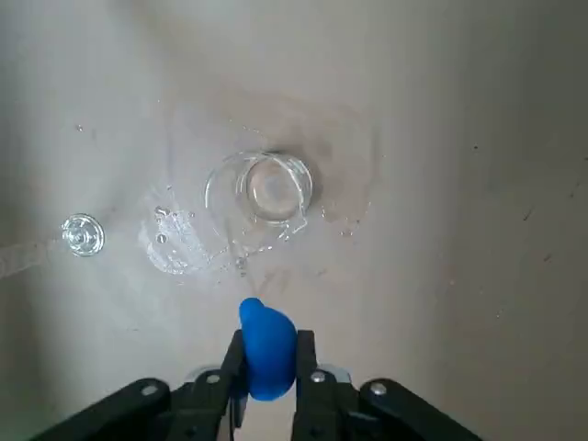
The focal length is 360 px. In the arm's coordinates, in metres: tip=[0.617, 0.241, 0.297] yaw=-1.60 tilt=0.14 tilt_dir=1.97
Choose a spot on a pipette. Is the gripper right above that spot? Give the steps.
Pipette: at (267, 348)
Where the gripper would land: (275, 346)
Offset right in the image ≈ 0.002 m
Offset up in the image ≈ 0.012 m
Image right, in the arm's axes = (cos(yaw), sin(yaw)) = (cos(-1.60), sin(-1.60)) = (-0.029, -1.000)
Image up, in the arm's axes = (-sin(yaw), cos(yaw)) = (1.000, -0.029)
Move = offset right * image right + offset up * image up = 0.002 * (-0.029, -1.000) + 0.012 * (1.000, -0.029) = (0.012, -0.002) m
Target = tip + move = (0.617, 0.241) + (0.012, -0.002) = (0.629, 0.239) m
Length of the move = sqrt(0.012^2 + (-0.002)^2) = 0.012 m
Lined up (within 0.02 m)? 0.012 < 0.02, so yes
